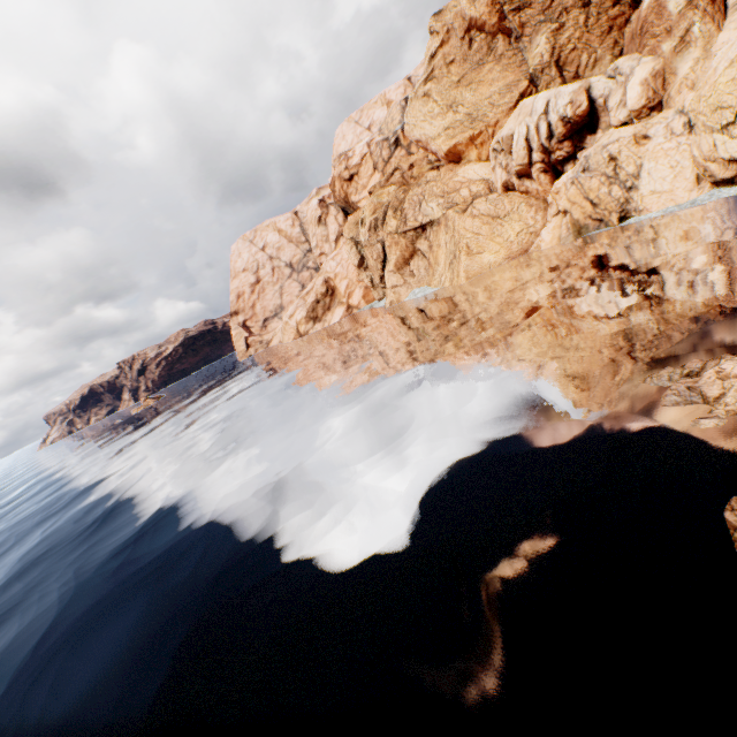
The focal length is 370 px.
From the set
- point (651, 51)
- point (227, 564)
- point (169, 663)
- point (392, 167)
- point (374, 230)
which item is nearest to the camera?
point (169, 663)

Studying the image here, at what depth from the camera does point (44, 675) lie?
11.1 m

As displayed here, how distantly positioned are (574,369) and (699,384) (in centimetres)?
427

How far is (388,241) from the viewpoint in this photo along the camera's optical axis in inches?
1978

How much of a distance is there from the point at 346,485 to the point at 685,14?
38355 mm

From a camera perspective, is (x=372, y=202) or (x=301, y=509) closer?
(x=301, y=509)

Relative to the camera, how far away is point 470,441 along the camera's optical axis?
11781 mm

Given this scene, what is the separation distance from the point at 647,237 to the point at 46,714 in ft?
112

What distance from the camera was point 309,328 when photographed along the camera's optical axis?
68125 millimetres

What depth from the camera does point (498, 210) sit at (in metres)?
42.9

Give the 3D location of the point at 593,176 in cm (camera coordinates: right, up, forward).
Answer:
(1867, 1590, 3056)

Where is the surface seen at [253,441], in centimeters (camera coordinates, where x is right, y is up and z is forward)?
(-704, -450, 2266)

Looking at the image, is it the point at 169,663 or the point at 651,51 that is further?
the point at 651,51

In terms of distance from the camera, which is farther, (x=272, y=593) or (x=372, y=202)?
(x=372, y=202)

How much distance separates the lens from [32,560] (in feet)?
70.8

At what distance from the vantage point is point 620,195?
29562 millimetres

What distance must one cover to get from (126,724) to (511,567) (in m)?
9.04

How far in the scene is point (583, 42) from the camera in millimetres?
35250

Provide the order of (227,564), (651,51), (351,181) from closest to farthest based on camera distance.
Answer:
(227,564)
(651,51)
(351,181)

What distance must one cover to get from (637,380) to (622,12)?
41.9m

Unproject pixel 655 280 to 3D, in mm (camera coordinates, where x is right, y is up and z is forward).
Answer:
(13023, 3993, 16703)

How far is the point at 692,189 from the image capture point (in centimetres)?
2606

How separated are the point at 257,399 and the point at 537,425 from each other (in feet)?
92.8
